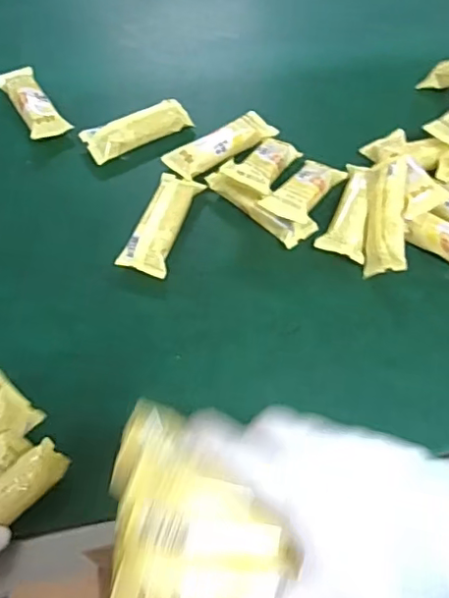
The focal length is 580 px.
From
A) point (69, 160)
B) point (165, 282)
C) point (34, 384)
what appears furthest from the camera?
point (69, 160)

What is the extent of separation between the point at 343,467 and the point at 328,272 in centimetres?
32.4

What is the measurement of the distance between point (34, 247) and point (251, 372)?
0.27m

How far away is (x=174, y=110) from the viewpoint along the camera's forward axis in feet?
2.30

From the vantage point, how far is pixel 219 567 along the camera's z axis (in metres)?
0.29

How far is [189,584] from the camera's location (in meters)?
0.28

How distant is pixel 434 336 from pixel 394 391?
0.233 ft

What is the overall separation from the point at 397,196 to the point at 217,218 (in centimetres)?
19.3

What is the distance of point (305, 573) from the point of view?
0.28 metres

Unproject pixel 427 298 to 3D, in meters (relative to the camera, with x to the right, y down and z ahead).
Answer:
(0.209, -0.003, 0.608)

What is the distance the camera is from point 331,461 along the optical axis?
12.61 inches

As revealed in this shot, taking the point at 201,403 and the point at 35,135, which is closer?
the point at 201,403

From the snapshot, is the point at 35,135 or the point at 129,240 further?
the point at 35,135

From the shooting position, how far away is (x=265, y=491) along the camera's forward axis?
1.018ft

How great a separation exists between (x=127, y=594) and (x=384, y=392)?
1.185 ft

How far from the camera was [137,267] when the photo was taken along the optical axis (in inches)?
23.48

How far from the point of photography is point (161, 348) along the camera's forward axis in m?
0.57

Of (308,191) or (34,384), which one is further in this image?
(308,191)

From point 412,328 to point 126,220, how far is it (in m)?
0.32

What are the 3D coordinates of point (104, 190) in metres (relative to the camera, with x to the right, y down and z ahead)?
(-0.139, -0.127, 0.651)

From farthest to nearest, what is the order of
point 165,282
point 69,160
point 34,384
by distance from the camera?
point 69,160 > point 165,282 > point 34,384

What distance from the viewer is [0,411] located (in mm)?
481

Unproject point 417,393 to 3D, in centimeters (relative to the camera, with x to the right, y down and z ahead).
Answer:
(18.5, 8.9, 57.7)
